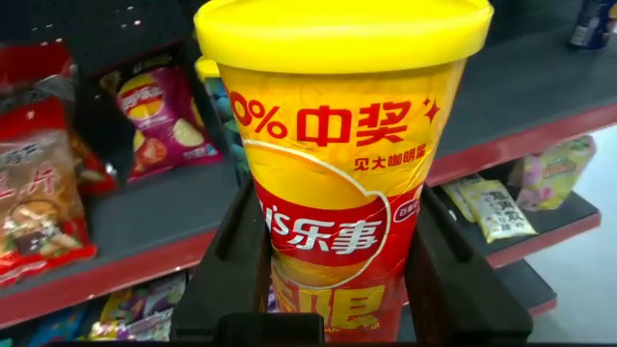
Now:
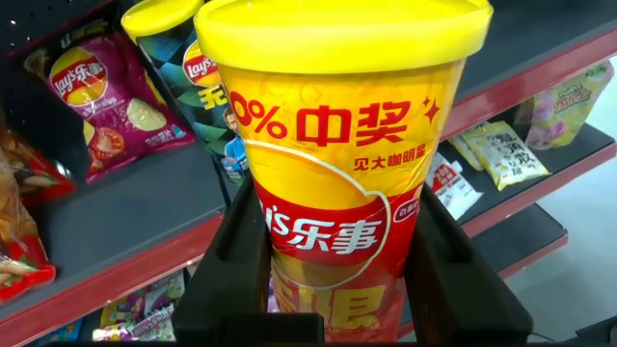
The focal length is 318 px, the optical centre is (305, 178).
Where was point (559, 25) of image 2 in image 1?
[536, 104]
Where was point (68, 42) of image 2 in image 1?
[139, 69]
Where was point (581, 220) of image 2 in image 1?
[573, 287]
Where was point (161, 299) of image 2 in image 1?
[161, 303]
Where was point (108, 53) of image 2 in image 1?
[167, 81]
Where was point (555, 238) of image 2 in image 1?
[545, 300]
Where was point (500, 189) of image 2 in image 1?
[489, 242]
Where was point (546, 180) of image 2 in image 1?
[533, 239]
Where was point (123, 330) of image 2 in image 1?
[122, 326]
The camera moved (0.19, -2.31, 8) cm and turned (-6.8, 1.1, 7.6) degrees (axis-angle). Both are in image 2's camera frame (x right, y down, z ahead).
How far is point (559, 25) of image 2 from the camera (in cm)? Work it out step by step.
Match in image 1: (536, 104)
Lens distortion: too large to triangulate
Estimated depth ~ 44.2 cm
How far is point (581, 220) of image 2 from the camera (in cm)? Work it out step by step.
Match in image 1: (573, 287)
Lens distortion: too large to triangulate
Estimated depth ~ 119.5 cm
